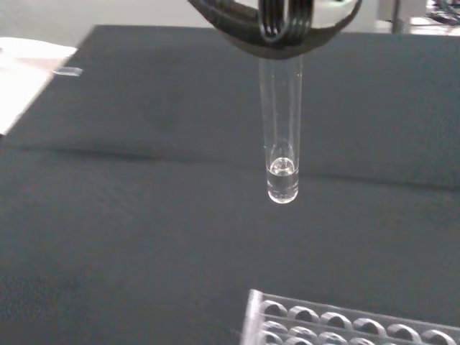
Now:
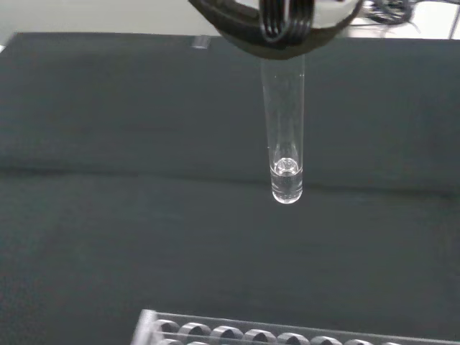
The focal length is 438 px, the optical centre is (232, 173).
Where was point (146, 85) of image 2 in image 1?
[230, 80]
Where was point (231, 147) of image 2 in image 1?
[315, 142]
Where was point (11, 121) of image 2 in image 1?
[106, 110]
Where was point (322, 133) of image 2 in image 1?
[410, 131]
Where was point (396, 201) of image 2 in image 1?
out of view
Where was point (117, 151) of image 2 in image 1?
[204, 141]
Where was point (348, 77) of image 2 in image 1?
[436, 76]
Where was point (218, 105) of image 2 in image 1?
[301, 100]
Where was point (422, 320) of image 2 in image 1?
out of view
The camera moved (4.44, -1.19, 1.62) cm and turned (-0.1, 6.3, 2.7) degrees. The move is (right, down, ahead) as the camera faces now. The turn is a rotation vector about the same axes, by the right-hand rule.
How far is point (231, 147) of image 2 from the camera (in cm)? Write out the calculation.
In image 1: (315, 142)
Lens distortion: small
Corrected for the turn = (315, 142) rotated by (0.1, -6.3, -2.7) degrees = (264, 139)
Parallax in x = 264 − 231 = 33 px
Pixels from centre = 264 − 232 = 32 px
Depth = (focal length × move right − pixels from centre × move ahead) ÷ parallax = (438 × 4.44 − 32 × 1.62) ÷ 33 = (1944.72 − 51.84) ÷ 33 = 1892.88 ÷ 33 = 57.4 cm
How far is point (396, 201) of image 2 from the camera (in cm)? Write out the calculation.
In image 1: out of view, so can't triangulate
Depth by eye ≈ 49.5 cm
